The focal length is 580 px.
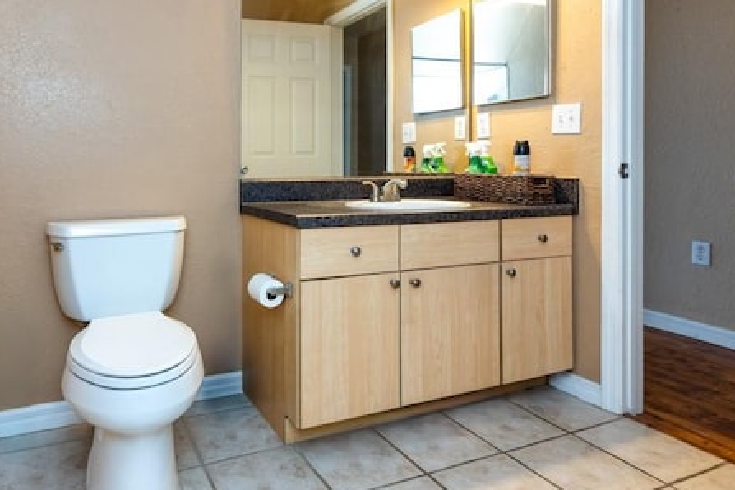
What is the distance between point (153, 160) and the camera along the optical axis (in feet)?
6.44

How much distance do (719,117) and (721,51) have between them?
1.01ft

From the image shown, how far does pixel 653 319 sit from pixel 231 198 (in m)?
2.46

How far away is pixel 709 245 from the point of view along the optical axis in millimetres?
3035

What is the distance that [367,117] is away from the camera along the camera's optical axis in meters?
2.41

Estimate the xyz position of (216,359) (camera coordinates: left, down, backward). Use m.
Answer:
(0.58, 0.43, -2.17)

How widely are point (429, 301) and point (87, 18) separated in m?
1.47

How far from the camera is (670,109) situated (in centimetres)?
312

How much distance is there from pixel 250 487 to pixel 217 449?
24 centimetres

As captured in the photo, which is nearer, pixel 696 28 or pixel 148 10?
pixel 148 10

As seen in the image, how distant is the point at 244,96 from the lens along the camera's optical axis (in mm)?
2108

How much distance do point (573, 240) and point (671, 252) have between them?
4.23 ft

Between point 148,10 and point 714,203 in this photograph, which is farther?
point 714,203

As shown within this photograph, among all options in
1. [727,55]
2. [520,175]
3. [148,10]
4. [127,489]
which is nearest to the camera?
[127,489]

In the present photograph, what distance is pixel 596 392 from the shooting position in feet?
7.22

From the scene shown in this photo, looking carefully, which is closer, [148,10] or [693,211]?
[148,10]

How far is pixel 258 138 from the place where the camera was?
2.15 m

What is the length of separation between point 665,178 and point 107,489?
2.98 metres

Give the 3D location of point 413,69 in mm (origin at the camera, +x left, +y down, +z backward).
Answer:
(-196, -766, -2514)

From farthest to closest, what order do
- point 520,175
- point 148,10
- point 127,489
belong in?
1. point 520,175
2. point 148,10
3. point 127,489

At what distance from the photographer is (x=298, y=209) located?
1904 mm

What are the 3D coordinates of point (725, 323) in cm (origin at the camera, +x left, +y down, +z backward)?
(-172, 37, -301)

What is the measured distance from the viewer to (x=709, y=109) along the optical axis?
2.96m
